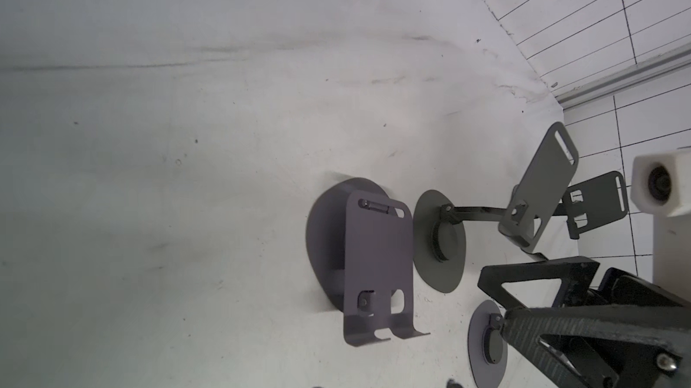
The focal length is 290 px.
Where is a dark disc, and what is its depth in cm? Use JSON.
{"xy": [439, 273], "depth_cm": 25.5}
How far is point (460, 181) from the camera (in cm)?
29.8
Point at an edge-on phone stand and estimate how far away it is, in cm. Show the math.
Position in the image: (358, 229)
Opposite edges: (352, 178), (372, 342)
Size in the image = √((372 - 352)² + (342 - 178)²) = 165 px
True size ≈ 9.7 cm
Distance = focal length · true size / size in the image = 290 · 9.7 / 165 = 17.0 cm
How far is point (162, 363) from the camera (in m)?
0.11
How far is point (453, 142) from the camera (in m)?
0.30
